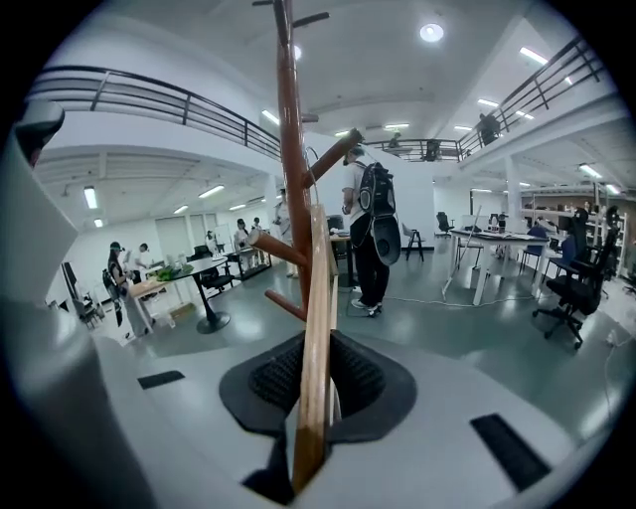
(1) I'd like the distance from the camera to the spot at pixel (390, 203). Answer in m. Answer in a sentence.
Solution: That's 1.21 metres.
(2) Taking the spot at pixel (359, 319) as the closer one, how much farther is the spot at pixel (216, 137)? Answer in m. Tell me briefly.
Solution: Something like 0.52 metres.
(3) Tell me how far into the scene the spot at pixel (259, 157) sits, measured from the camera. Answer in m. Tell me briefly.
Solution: Approximately 3.29 metres.
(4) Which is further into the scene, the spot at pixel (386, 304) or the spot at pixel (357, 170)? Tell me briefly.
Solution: the spot at pixel (386, 304)
